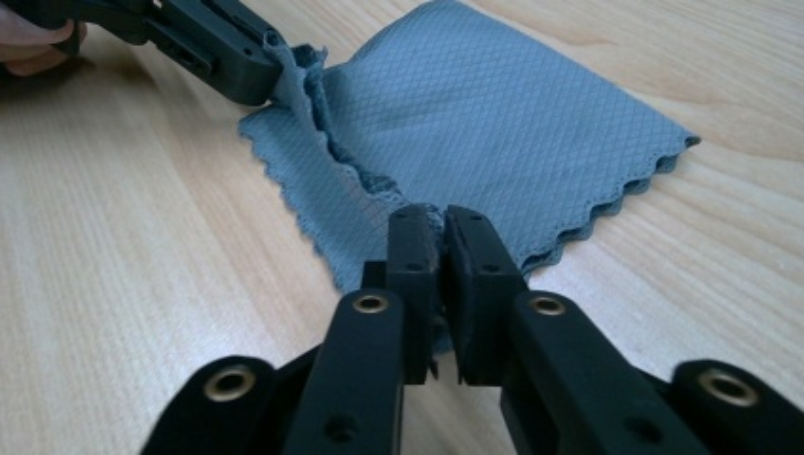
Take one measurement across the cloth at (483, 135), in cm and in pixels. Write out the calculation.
Physical span ≈ 12.2 cm
Edge pixels: (282, 189), (628, 97)
Span in the image = √((628 - 282)² + (189 - 97)²) = 358 px
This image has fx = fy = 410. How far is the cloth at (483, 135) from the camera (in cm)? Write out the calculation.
Depth = focal length × physical span / span in the image = 410 × 12.2 / 358 = 14.0 cm
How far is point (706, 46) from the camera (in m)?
0.167
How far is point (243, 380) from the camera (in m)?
0.057
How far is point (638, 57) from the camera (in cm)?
16.8
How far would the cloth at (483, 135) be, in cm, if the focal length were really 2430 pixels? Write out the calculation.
Depth = focal length × physical span / span in the image = 2430 × 12.2 / 358 = 82.8 cm
